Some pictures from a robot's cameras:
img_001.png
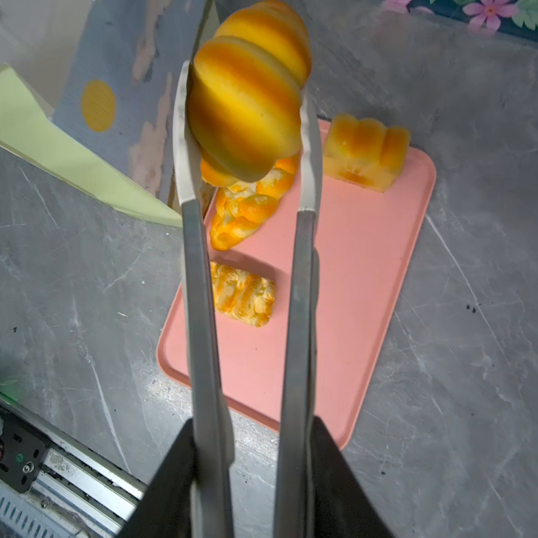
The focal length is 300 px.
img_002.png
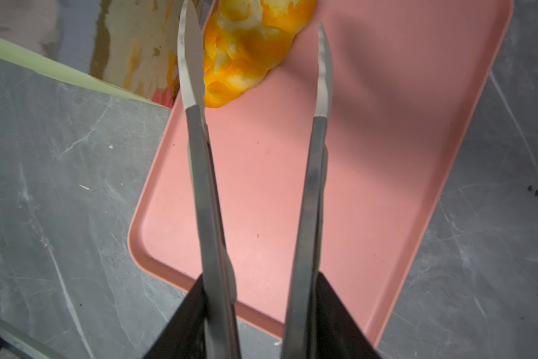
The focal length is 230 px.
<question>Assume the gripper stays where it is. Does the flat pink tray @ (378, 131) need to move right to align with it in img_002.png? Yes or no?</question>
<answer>no</answer>
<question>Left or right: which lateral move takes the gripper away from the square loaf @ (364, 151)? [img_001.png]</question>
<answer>left</answer>
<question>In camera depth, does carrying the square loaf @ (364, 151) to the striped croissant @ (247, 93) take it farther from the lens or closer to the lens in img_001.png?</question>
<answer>closer</answer>
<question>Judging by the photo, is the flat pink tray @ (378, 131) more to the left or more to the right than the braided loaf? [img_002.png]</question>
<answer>right</answer>
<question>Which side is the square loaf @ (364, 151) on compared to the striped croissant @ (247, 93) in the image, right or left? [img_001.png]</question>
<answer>right</answer>
